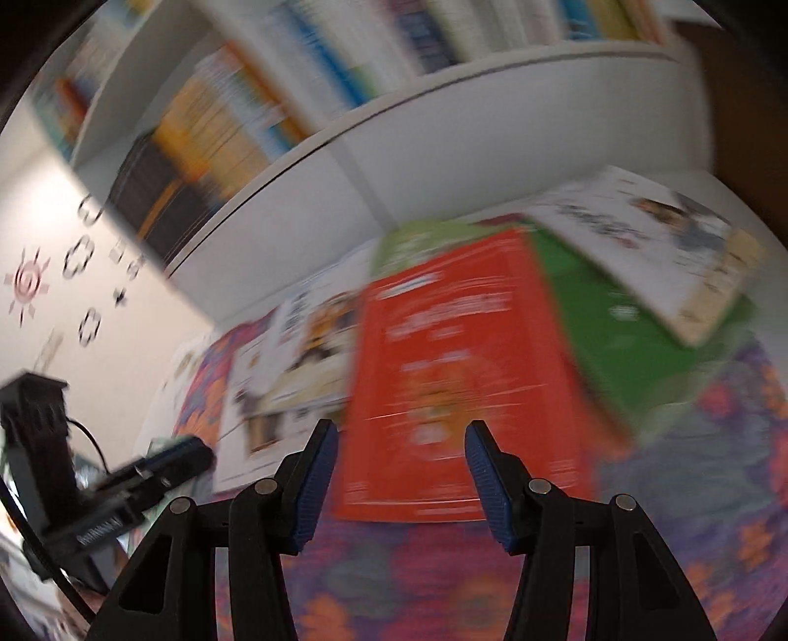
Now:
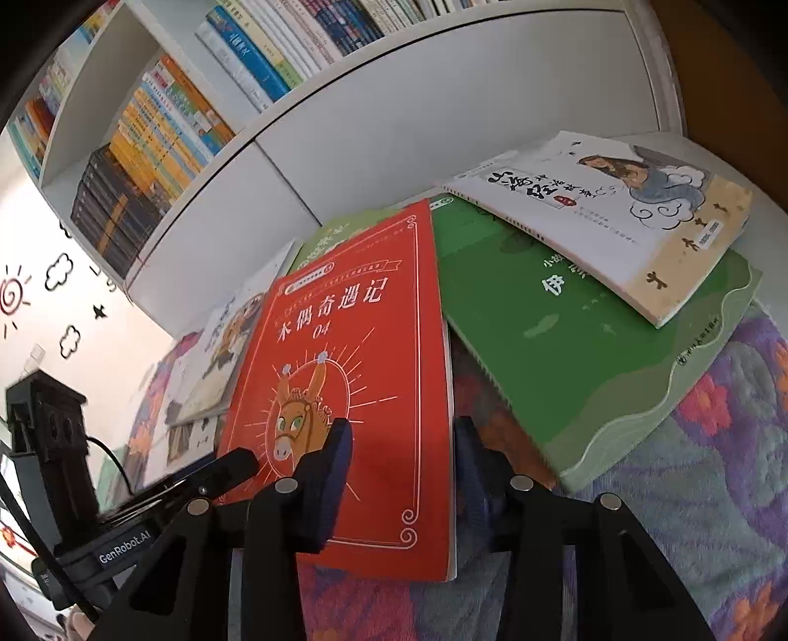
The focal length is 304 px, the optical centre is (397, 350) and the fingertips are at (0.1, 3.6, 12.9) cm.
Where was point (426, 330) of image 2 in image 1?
[546, 342]
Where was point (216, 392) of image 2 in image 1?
[323, 385]
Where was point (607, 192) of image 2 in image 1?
[654, 237]
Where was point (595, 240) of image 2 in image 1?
[649, 280]
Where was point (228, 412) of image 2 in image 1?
[342, 404]
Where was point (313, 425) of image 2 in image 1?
[459, 412]
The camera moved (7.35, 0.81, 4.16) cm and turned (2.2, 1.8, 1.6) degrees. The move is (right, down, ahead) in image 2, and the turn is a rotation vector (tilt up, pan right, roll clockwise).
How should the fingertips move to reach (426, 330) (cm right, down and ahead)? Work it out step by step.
Same point in image 1: (546, 342)
Lens distortion: too large to triangulate
Depth ~ 14.0 cm
Right of the camera = (x - centre x) * depth / focal length = (426 - 397) * 14.0 / 304 = 1.3 cm
Down from the camera = (y - centre y) * depth / focal length = (330 - 350) * 14.0 / 304 = -0.9 cm
Offset = (right, down, depth) - fingertips = (1.3, -0.9, 14.0) - (0.1, 3.6, 12.9) = (1.2, -4.5, 1.1) cm
Would the fingertips close on that exact spot? no
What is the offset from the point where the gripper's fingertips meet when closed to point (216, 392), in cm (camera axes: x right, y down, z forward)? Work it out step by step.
Same point in image 1: (323, 385)
Lens distortion: too large to triangulate
Depth ~ 21.0 cm
Right of the camera ~ -14.4 cm
Down from the camera ~ 3.4 cm
Offset = (right, down, depth) - fingertips = (-14.4, 3.4, 21.0) - (0.1, 3.6, 12.9) = (-14.5, -0.2, 8.1) cm
Would the fingertips close on that exact spot? no
